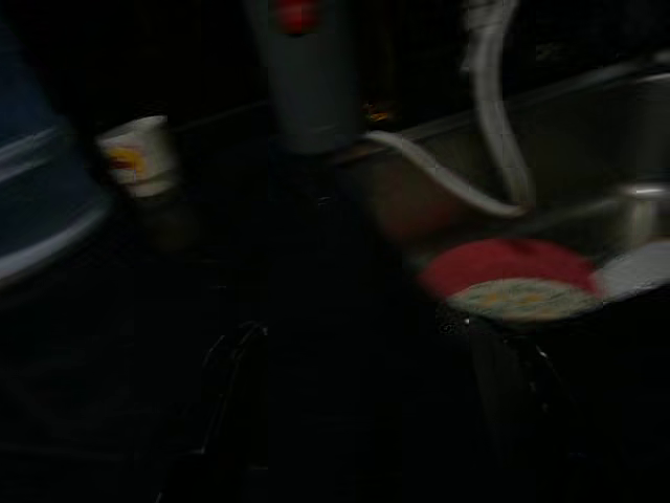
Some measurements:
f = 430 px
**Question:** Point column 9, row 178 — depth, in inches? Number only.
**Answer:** 16.4

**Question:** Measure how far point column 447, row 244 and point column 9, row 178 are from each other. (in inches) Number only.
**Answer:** 21.2

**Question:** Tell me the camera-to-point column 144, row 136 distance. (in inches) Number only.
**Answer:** 20.3

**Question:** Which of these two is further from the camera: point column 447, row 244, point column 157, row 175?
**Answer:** point column 447, row 244

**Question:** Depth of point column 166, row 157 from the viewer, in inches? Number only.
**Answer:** 21.4

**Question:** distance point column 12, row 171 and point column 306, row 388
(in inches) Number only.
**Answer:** 15.1

